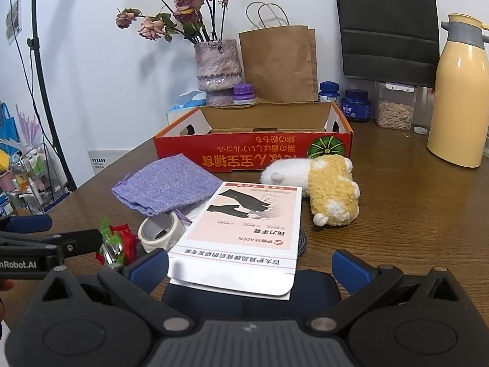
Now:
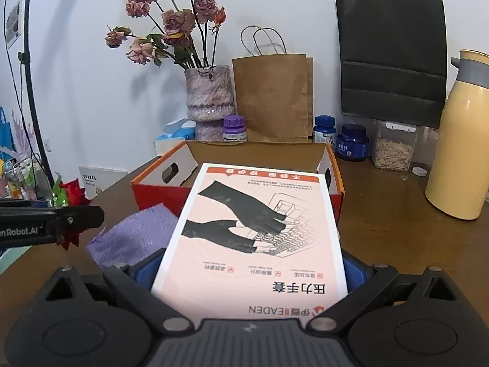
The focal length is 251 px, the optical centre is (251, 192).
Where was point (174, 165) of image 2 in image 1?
[190, 126]
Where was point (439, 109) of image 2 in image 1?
[434, 69]
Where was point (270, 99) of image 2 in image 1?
[276, 67]
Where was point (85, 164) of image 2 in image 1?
[94, 148]
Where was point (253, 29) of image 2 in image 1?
[258, 5]
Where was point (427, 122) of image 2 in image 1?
[424, 82]
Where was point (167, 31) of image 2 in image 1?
[178, 8]
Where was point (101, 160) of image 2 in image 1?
[110, 142]
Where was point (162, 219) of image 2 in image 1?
[184, 165]
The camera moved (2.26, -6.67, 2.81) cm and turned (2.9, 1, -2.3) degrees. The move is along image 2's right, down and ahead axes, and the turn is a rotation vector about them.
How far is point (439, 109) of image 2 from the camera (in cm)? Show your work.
In image 1: (434, 69)
Lens distortion: too large to triangulate
Estimated depth: about 43.1 cm
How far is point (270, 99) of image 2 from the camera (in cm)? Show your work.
In image 1: (276, 67)
Lens distortion: too large to triangulate
Estimated depth: about 61.4 cm
